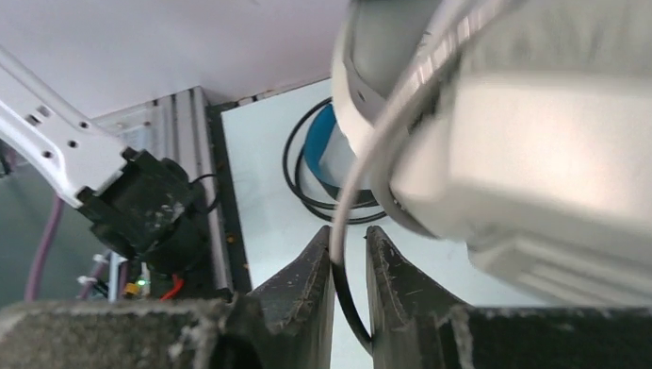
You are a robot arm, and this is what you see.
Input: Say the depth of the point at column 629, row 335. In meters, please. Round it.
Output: 0.03
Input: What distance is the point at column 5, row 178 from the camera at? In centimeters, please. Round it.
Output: 62
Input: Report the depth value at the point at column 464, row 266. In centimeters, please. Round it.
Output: 40
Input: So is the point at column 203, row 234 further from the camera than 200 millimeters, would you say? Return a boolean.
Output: true
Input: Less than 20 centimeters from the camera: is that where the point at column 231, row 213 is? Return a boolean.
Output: false
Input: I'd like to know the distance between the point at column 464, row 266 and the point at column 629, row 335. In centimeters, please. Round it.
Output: 39
